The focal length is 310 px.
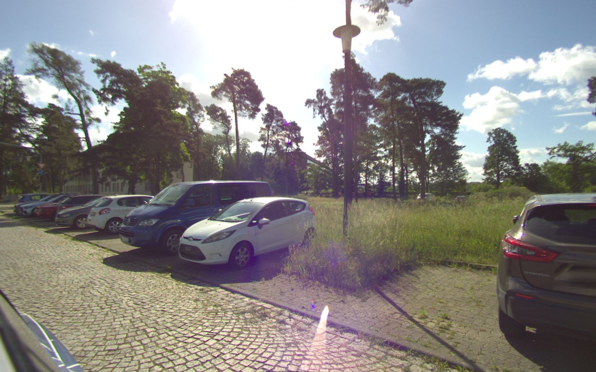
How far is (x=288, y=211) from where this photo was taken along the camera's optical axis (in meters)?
7.97

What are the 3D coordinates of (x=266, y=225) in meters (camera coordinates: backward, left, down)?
(-7.01, 0.61, 0.89)

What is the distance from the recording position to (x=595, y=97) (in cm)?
3510

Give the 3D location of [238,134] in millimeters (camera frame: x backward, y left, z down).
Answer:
(-40488, 7183, -6402)

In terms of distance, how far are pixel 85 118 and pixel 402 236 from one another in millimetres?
49665

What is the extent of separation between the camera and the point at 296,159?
6938 cm

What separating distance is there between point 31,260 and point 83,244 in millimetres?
3200

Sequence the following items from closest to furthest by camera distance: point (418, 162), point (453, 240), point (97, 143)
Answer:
1. point (453, 240)
2. point (97, 143)
3. point (418, 162)

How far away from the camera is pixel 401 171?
175ft

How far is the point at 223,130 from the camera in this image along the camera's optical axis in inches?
2545

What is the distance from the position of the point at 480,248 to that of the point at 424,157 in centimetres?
4248

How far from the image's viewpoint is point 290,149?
66.5 metres

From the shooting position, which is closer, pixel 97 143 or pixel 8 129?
pixel 97 143

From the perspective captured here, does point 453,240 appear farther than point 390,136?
No

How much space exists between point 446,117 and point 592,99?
589 inches

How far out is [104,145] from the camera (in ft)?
99.3

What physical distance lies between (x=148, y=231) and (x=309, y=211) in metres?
4.17

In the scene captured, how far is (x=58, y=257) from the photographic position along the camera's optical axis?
7.75 meters

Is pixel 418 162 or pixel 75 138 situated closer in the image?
pixel 75 138

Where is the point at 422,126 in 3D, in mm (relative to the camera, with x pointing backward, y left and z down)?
(-46924, -19525, -8609)

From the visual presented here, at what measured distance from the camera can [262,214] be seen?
8.54 meters

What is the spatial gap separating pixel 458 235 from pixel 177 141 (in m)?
28.7

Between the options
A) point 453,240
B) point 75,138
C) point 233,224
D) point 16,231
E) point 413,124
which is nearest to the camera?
point 233,224
